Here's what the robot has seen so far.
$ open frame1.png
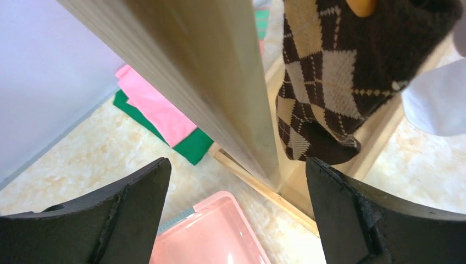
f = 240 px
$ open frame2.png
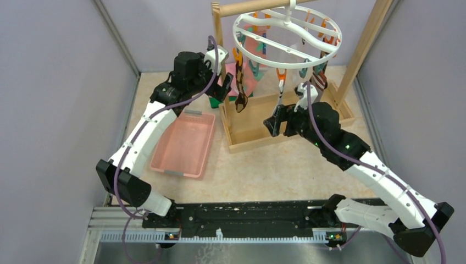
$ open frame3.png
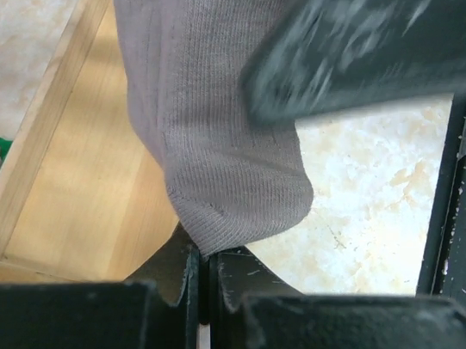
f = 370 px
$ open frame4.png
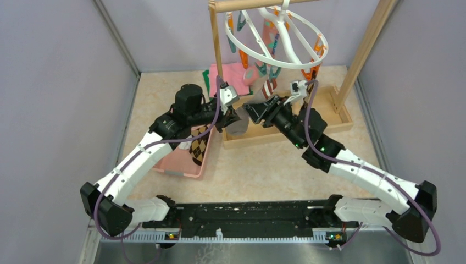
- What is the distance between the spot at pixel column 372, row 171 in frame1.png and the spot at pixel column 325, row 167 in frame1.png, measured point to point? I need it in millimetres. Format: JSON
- {"answer_mm": 367}
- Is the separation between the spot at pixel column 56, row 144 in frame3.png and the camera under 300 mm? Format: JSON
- {"answer": false}
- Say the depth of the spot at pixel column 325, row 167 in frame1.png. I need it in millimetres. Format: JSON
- {"answer_mm": 119}
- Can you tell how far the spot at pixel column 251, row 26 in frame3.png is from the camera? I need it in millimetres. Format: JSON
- {"answer_mm": 101}
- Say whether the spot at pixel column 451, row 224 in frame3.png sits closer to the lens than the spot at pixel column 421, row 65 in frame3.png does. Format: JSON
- {"answer": false}
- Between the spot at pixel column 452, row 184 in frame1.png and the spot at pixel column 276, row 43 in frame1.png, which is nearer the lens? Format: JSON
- {"answer": "spot at pixel column 452, row 184 in frame1.png"}
